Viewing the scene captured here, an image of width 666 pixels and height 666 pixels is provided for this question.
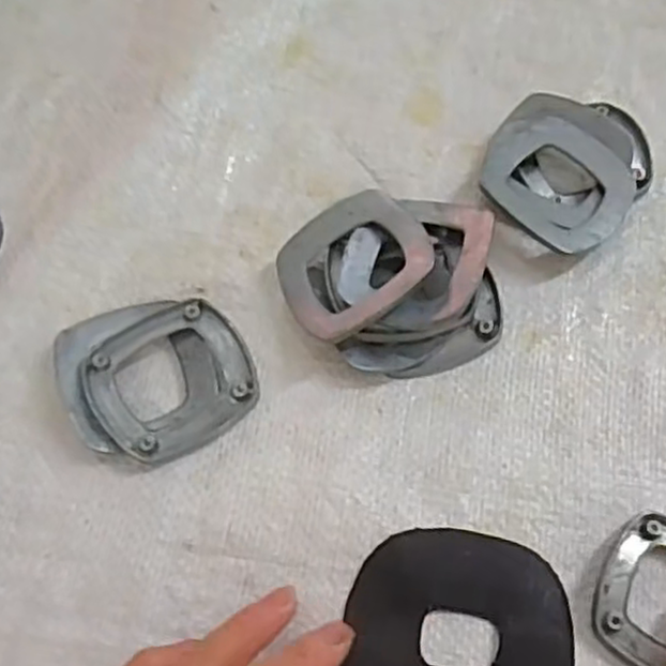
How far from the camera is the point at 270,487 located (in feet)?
0.982

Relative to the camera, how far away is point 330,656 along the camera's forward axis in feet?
0.827

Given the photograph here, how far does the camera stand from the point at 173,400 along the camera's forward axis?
0.319 metres

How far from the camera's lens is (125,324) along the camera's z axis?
0.324 meters

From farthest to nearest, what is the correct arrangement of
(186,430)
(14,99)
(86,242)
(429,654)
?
(14,99)
(86,242)
(186,430)
(429,654)

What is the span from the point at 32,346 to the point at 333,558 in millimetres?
150

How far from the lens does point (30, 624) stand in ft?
0.916

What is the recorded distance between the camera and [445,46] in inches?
15.62

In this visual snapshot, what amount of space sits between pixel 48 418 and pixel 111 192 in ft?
0.341

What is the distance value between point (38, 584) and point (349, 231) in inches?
7.08

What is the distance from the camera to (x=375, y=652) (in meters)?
0.270

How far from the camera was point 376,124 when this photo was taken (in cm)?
37.6

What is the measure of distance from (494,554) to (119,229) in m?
0.208

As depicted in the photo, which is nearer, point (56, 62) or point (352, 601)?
point (352, 601)

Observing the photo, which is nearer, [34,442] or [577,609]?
[577,609]

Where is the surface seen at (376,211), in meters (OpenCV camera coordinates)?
(0.018, -0.050, 0.325)

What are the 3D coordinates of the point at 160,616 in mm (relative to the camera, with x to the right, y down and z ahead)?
(-62, 102, 280)

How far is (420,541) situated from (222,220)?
0.546ft

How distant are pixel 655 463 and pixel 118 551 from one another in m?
0.210

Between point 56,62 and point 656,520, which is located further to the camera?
point 56,62

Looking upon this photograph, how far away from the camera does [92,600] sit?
0.284m

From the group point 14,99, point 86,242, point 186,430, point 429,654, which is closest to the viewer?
point 429,654

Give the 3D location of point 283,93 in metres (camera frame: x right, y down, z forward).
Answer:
(-0.023, -0.113, 0.380)
